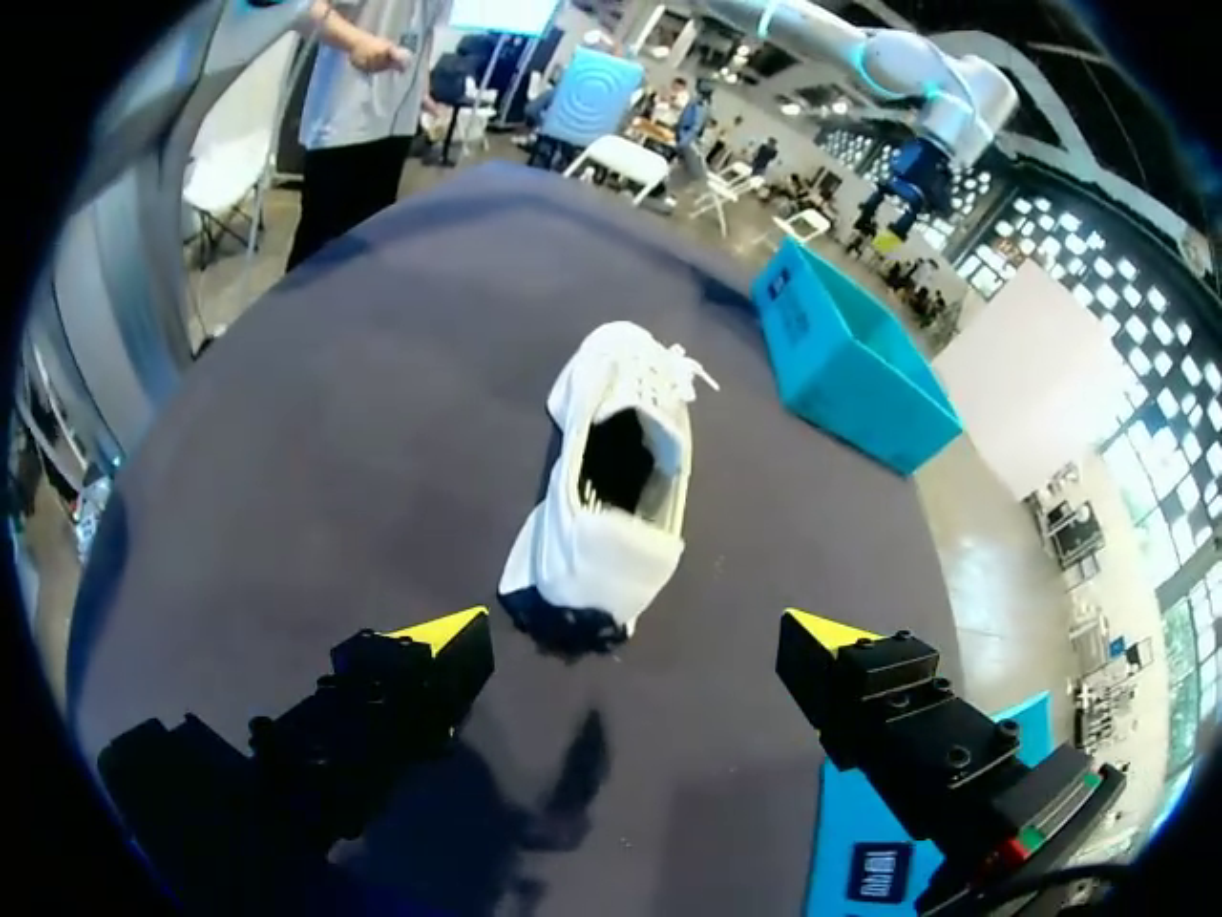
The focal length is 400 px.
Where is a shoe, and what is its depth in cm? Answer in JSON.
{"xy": [600, 545], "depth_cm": 16.8}
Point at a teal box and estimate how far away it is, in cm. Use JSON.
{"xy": [854, 377], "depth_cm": 44.7}
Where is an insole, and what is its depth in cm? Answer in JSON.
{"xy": [617, 463], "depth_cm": 26.7}
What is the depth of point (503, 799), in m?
0.162
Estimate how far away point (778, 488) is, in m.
0.409
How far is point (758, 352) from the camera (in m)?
0.570
